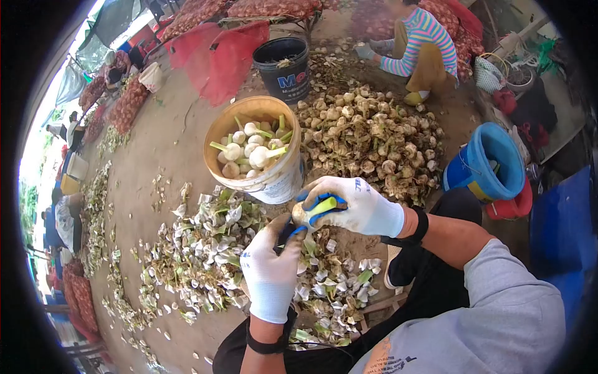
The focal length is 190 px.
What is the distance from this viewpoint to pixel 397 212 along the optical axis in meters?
0.277

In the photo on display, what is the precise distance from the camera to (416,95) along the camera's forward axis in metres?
1.010

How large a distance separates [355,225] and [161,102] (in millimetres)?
2042

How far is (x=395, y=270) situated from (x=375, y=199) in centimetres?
48.8

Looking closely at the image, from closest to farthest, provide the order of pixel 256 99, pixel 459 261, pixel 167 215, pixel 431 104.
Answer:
pixel 459 261, pixel 256 99, pixel 167 215, pixel 431 104

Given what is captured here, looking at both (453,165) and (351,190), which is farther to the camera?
(453,165)

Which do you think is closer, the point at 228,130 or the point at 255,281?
the point at 255,281

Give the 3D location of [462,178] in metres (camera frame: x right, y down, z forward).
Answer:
(0.659, -0.060, 0.657)

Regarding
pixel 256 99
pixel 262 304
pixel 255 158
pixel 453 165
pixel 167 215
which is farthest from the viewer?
pixel 167 215

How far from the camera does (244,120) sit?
681 millimetres

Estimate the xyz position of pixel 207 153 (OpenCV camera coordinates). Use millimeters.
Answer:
(-347, -125, 556)

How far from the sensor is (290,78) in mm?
855

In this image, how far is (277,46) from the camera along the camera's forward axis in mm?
845

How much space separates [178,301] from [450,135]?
1.957 meters

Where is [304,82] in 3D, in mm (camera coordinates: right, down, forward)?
(-47, -610, 957)

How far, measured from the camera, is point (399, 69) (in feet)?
2.852

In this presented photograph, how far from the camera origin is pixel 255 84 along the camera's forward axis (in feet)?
3.833

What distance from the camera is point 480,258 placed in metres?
0.214

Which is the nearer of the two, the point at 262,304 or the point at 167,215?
the point at 262,304

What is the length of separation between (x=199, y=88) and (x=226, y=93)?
1.429 ft

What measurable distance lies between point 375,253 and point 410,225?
22.15 inches

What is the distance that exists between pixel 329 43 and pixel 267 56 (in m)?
0.751

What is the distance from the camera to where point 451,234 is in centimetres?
25.7
